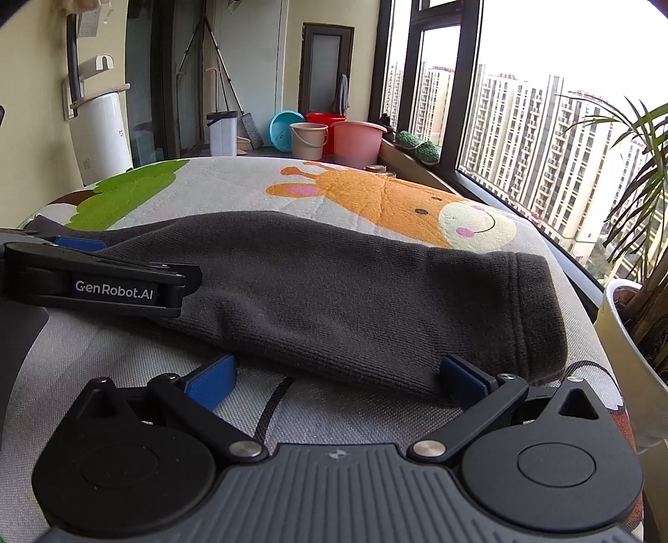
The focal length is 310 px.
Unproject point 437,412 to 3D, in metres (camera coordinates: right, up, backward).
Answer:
(0.045, -0.059, -0.127)

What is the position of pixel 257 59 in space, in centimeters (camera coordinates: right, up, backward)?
(-65.8, 182.9, -202.7)

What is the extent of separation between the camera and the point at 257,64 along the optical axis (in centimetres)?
204.6

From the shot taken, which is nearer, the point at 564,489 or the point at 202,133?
the point at 564,489

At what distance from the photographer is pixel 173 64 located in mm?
1295

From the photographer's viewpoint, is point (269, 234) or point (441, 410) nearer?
point (441, 410)

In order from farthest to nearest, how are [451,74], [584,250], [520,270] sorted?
[451,74] > [584,250] > [520,270]

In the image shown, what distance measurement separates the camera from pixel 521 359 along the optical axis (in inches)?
5.27

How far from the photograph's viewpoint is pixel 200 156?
6.925ft

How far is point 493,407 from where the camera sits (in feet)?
0.234

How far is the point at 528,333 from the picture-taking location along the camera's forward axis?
5.45 inches

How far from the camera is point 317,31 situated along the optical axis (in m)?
1.981

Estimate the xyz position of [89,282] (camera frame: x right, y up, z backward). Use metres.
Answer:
(-0.104, 0.000, -0.101)

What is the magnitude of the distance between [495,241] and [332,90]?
2658 mm

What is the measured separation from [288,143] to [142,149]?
1.146 metres

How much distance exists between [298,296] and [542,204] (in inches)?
48.68

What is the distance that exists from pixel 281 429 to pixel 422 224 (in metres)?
0.231

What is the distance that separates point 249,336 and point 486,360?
0.117m

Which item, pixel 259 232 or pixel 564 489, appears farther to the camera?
pixel 259 232

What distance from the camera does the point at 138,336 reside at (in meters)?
0.160

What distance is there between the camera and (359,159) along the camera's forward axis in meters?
2.115

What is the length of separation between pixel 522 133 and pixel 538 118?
0.357ft

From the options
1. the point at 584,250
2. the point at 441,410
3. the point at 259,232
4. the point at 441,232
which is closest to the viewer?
the point at 441,410
